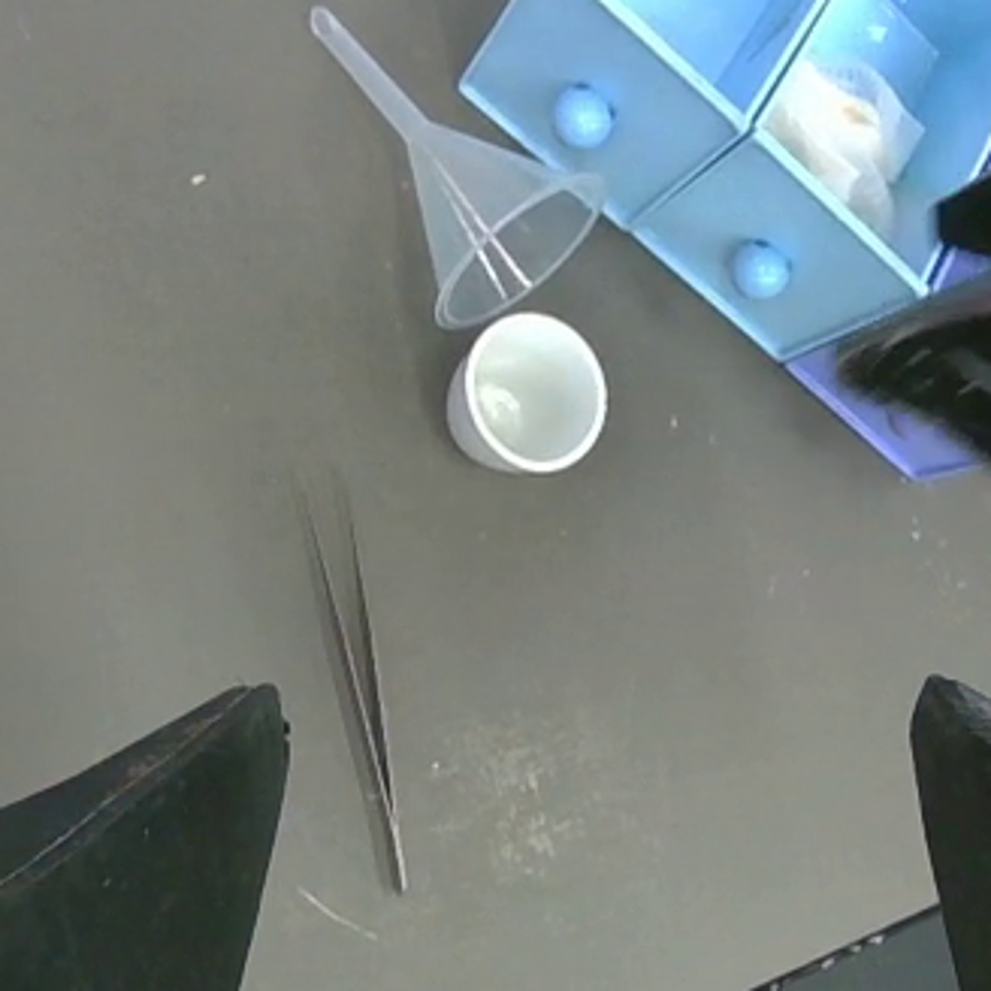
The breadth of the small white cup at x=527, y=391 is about 5 centimeters.
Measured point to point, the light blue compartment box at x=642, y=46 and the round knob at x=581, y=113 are 3 centimeters apart.
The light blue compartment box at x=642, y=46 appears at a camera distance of 33 centimeters.
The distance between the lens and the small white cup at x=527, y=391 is 36 centimeters.
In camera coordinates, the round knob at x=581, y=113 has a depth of 35 centimeters.
